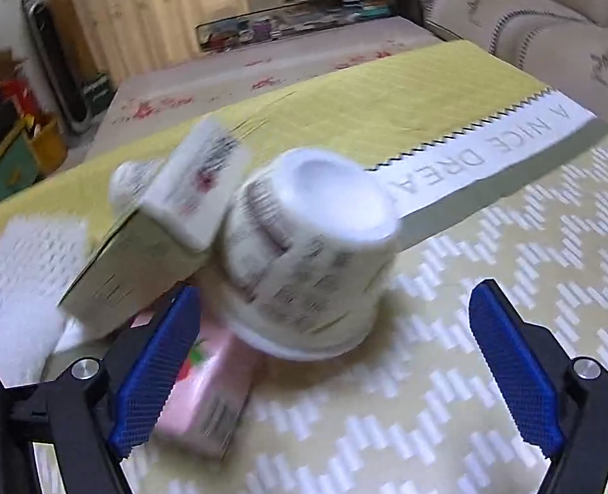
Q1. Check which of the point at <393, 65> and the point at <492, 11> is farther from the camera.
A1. The point at <492, 11>

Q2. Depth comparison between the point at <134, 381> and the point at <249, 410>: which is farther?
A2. The point at <249, 410>

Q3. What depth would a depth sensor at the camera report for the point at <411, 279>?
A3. About 216 millimetres

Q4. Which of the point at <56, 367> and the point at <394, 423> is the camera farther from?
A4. The point at <56, 367>

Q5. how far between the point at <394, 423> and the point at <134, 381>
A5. About 130 millimetres

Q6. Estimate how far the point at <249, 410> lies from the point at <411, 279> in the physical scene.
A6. About 112 millimetres

